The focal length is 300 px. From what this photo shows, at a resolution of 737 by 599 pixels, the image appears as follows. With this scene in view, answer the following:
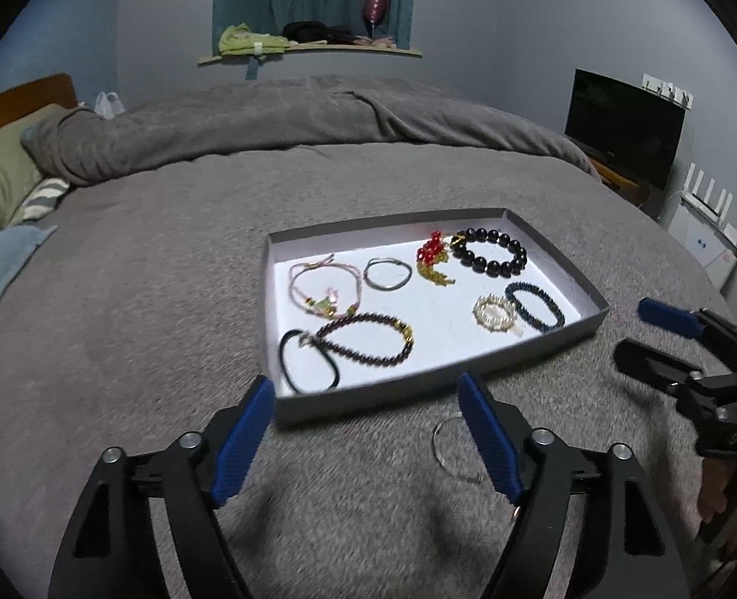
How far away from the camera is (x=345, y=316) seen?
0.251 meters

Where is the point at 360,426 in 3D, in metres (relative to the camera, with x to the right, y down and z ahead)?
(-0.005, 0.080, 0.179)

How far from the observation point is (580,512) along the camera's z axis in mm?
118

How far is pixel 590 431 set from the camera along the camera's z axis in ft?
0.532

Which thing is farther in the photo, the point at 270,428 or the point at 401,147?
the point at 401,147

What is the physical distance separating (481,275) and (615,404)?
0.186 m

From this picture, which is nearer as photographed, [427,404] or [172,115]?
[427,404]

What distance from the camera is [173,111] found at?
2.302 feet

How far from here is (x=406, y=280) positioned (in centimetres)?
28.6

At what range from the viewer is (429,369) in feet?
0.560

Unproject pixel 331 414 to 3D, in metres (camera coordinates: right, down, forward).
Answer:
(-0.024, 0.073, 0.182)

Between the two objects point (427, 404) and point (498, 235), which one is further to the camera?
point (498, 235)

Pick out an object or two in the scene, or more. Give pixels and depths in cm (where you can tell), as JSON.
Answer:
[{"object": "pearl ring clip", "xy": [494, 313]}, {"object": "grey tray", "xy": [554, 337], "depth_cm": 19.9}, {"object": "dark screen", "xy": [623, 129]}, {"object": "grey blanket", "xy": [147, 295], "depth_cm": 25.9}, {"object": "dark red bead bracelet", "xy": [368, 339]}, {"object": "thin silver hoop", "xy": [449, 447]}]

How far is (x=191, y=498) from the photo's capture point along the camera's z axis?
50mm

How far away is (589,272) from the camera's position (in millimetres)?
308

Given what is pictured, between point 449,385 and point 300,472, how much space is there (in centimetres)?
11.5

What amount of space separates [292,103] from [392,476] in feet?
2.598

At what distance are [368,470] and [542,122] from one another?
2.188 m
